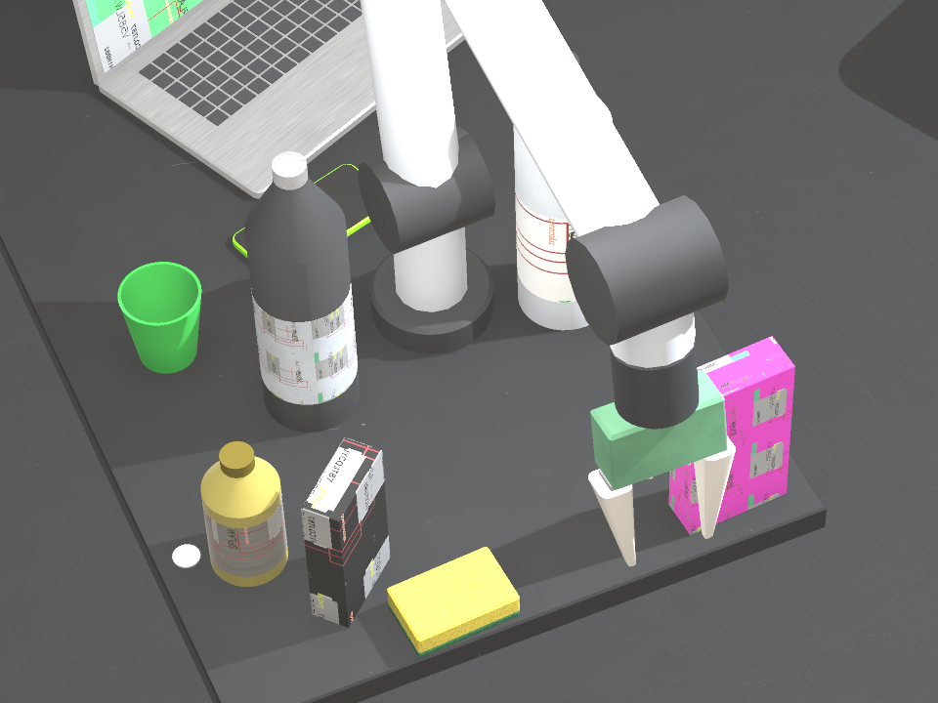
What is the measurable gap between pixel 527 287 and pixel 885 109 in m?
1.526

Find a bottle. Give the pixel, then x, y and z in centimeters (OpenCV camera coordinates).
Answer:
(302, 301), at (-14.5, -4.4, 303.7)

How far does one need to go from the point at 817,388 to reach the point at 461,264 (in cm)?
123.6

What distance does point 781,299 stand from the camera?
14.558 ft

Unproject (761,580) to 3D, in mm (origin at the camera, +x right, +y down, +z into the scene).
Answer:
(348, 273, 4157)

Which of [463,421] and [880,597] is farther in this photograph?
[880,597]

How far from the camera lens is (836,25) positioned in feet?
15.573

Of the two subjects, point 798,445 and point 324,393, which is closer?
point 324,393

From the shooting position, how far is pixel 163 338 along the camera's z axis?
3.175m

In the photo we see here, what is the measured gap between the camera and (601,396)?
3194 mm

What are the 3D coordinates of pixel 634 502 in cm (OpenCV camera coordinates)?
(14.8, 13.5, 311.6)

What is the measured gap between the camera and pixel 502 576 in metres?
3.034

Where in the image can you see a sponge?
[453,601]

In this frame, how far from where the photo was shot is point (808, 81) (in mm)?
4681

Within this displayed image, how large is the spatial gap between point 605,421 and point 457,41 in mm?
820

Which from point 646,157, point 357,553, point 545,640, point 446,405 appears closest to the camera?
point 357,553

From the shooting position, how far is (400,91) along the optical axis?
302.5 centimetres

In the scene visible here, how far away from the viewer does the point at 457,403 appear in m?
3.194

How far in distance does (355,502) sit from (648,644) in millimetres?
1219
